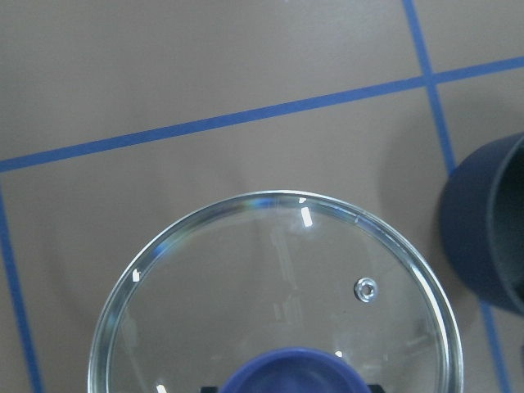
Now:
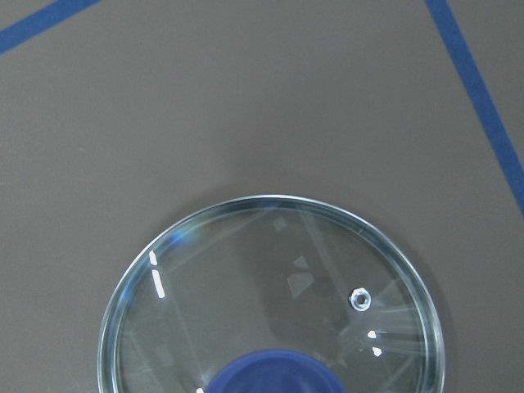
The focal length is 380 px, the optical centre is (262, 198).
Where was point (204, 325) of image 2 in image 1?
out of view
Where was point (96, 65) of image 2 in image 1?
out of view
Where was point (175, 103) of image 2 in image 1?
out of view
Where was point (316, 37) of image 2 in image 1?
[24, 240]
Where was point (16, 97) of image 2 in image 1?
out of view
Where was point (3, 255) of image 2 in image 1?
out of view
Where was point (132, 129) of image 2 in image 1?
out of view
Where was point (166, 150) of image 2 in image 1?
out of view
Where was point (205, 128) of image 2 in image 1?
out of view
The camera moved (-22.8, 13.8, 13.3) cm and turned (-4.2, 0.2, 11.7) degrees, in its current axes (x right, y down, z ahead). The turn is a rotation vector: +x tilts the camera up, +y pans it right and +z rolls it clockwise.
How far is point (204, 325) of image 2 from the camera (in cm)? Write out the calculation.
Same point in image 1: out of view, so can't triangulate
Estimated depth ~ 20.9 cm
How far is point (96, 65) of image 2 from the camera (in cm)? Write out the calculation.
Same point in image 1: out of view, so can't triangulate
Estimated depth ~ 19.8 cm
